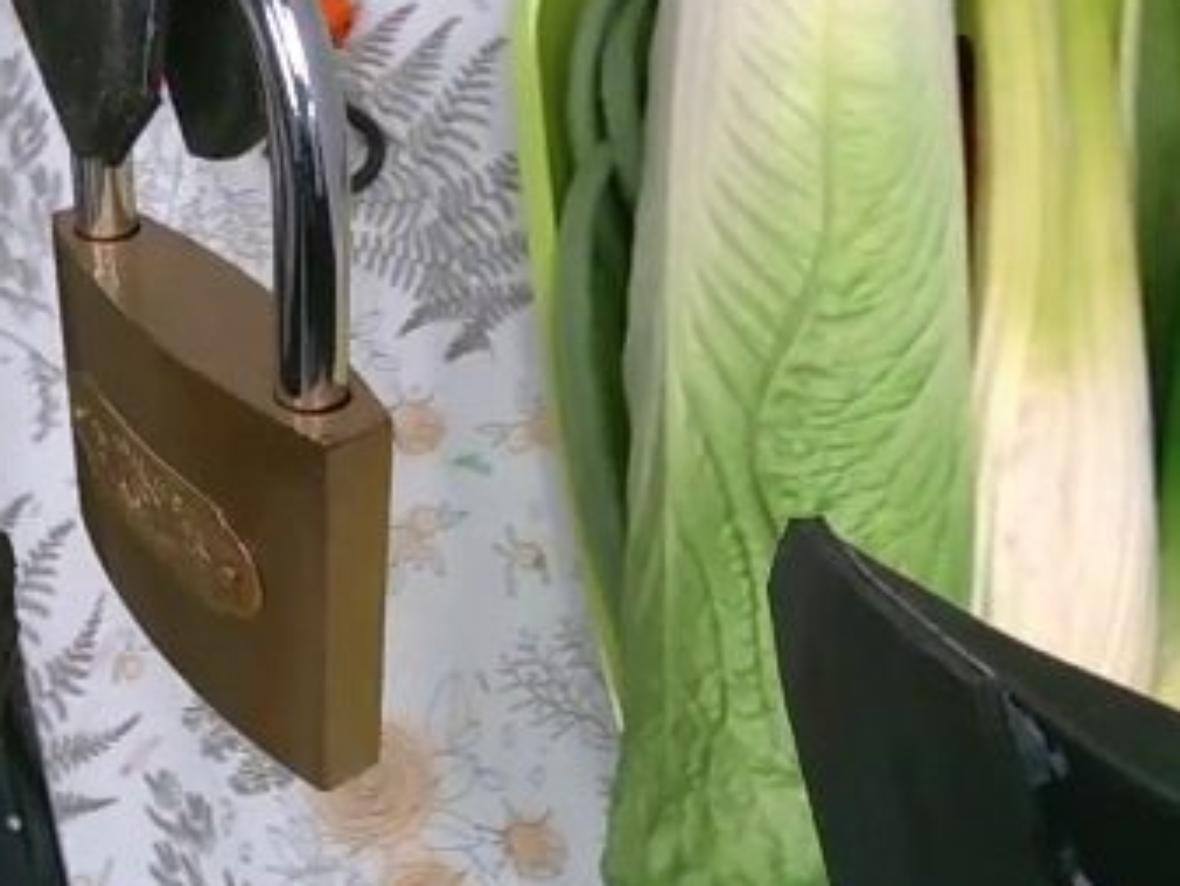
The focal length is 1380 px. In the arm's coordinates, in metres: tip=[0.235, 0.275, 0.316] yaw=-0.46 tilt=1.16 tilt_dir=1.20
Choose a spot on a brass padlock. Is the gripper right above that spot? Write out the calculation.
Brass padlock: pixel (232, 443)
Where the gripper would land: (394, 563)
Error right in the image ≈ -0.016 m
Error up in the image ≈ 0.012 m
Image right, in the arm's axes = (cos(yaw), sin(yaw)) = (cos(-0.46), sin(-0.46)) = (0.896, -0.444)
Image up, in the arm's axes = (-sin(yaw), cos(yaw)) = (0.444, 0.896)
Move = error right × image right + error up × image up = -0.016 × (0.896, -0.444) + 0.012 × (0.444, 0.896) = (-0.009, 0.018) m
New position = tip + move = (0.235, 0.275) + (-0.009, 0.018) = (0.226, 0.293) m
Length of the move = √((-0.009)² + 0.018²) = 0.02012 m
Lined up (within 0.02 m)? 0.02012 ≥ 0.02, so no
